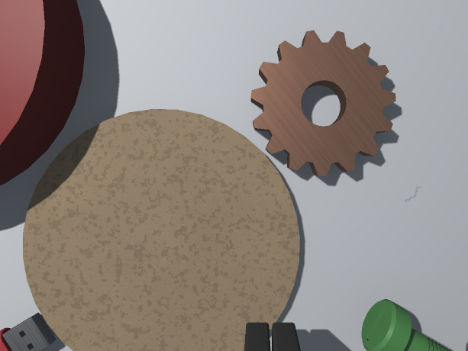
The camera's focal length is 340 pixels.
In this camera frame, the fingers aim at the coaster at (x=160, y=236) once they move up.
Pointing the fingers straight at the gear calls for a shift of 2.8 centimeters to the right and 7.9 centimeters up.
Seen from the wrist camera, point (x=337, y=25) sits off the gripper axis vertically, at 10.5 centimeters up.
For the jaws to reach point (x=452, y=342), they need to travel 7.1 centimeters to the right, 1.5 centimeters down and 2.6 centimeters forward.
